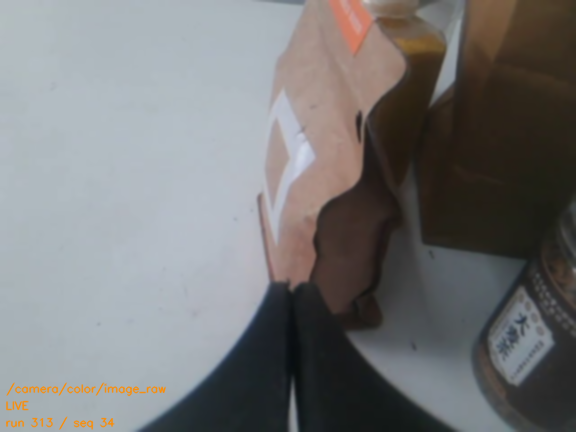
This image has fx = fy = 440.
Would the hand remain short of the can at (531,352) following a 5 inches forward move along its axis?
No
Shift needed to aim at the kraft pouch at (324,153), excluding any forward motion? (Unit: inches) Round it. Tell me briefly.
Approximately 1 inch to the right and 1 inch up.
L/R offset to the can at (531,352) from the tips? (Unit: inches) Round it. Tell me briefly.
Around 4 inches to the right.
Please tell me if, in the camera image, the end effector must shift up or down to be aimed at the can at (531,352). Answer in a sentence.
I'd say down.
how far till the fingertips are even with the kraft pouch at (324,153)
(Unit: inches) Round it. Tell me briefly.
Roughly 3 inches.
